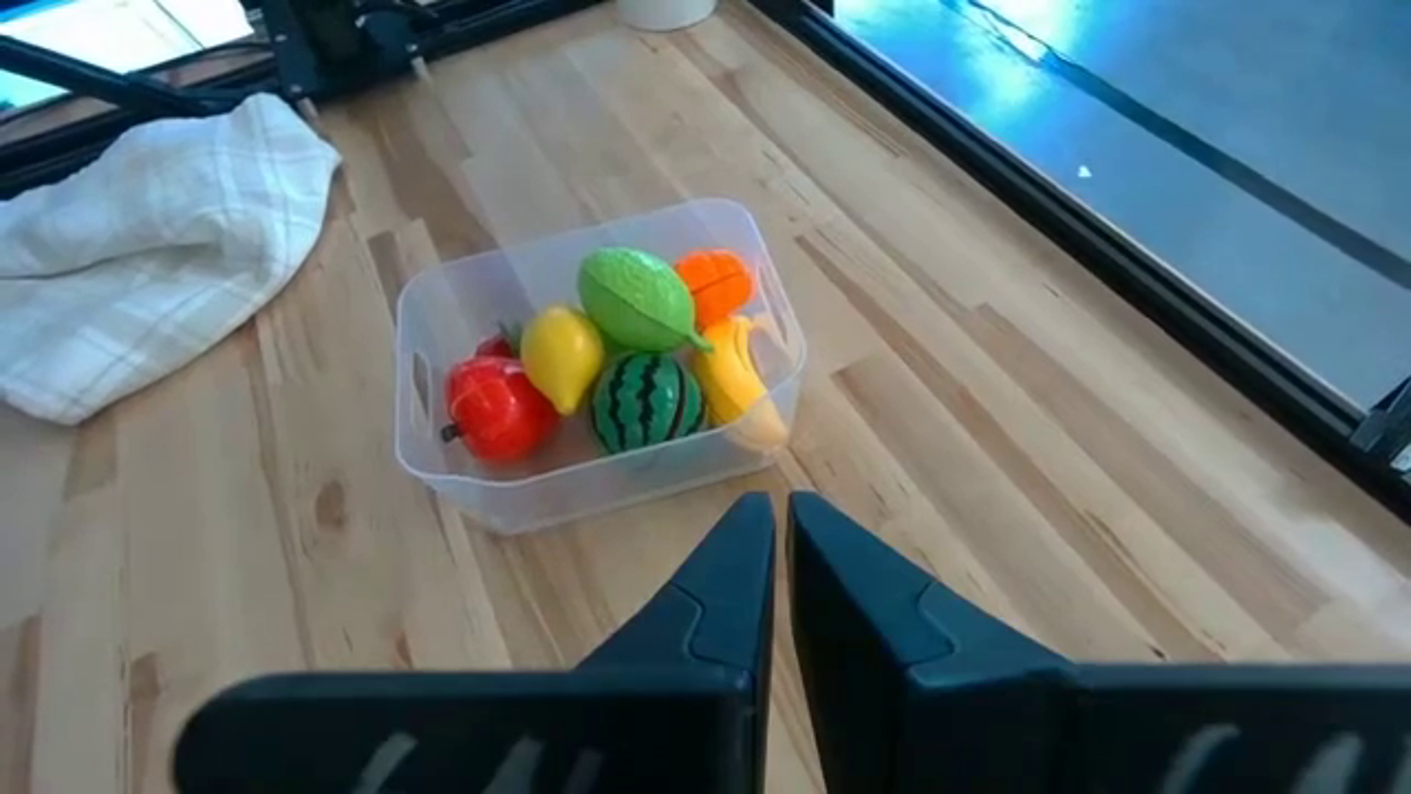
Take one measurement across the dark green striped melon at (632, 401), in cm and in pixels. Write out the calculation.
Real span ~ 5.8 cm
Opposite edges: (591, 412), (698, 384)
Span in the image = sqrt((698 - 591)**2 + (412 - 384)**2) = 111 px
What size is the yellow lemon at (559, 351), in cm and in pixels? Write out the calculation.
Real span ~ 4.6 cm
Opposite edges: (531, 323), (592, 384)
Span in the image = sqrt((592 - 531)**2 + (384 - 323)**2) = 86 px
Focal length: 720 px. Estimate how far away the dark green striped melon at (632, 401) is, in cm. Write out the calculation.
Depth = focal length * real span / span in the image = 720 * 5.8 / 111 = 37.6 cm
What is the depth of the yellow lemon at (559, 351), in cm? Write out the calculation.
Depth = focal length * real span / span in the image = 720 * 4.6 / 86 = 38.5 cm
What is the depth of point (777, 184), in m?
0.548
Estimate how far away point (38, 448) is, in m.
0.456
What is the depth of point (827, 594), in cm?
8.0
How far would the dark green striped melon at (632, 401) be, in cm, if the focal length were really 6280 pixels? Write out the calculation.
Depth = focal length * real span / span in the image = 6280 * 5.8 / 111 = 328.1 cm
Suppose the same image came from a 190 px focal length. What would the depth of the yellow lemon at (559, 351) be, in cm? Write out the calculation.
Depth = focal length * real span / span in the image = 190 * 4.6 / 86 = 10.2 cm
